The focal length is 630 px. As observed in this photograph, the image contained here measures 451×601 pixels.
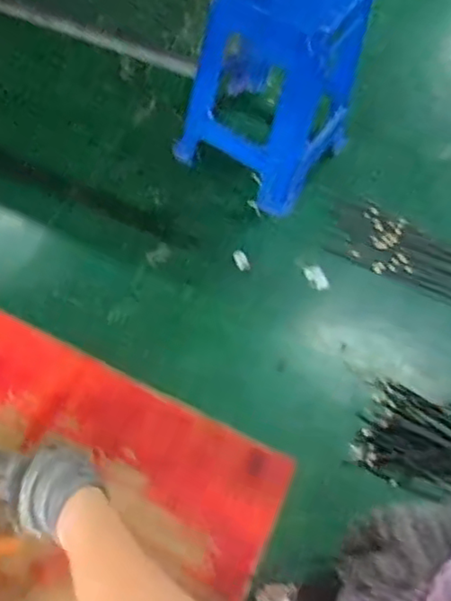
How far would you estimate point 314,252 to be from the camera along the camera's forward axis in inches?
70.66

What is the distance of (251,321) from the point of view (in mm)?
1670

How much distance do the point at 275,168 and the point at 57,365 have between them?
1.27 meters

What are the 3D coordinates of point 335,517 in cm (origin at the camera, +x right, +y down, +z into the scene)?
(24.4, 48.5, 141.6)

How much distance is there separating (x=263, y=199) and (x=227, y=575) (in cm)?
138.5

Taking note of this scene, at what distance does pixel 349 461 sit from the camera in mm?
1498

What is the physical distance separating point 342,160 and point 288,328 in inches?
27.65

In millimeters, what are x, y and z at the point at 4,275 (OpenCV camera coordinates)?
(-579, -66, 1612)

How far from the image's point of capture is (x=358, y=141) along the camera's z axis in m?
2.06

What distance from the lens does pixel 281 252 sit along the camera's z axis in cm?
177.0

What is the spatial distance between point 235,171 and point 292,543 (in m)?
1.03

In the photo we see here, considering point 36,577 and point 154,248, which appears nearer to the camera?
point 36,577

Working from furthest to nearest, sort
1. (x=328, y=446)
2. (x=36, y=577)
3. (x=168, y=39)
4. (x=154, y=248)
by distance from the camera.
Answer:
1. (x=168, y=39)
2. (x=154, y=248)
3. (x=328, y=446)
4. (x=36, y=577)

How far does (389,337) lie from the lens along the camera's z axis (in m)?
1.71

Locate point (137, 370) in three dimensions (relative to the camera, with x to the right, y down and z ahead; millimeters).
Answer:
(-229, 181, 1604)

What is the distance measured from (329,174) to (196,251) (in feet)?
2.09

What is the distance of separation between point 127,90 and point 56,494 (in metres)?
1.67

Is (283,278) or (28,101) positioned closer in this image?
(283,278)

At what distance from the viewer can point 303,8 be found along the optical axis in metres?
1.48

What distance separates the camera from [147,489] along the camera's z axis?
2.166ft

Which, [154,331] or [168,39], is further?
[168,39]

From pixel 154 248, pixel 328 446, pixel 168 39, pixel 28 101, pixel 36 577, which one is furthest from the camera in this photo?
pixel 168 39

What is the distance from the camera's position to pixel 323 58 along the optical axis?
1671 millimetres
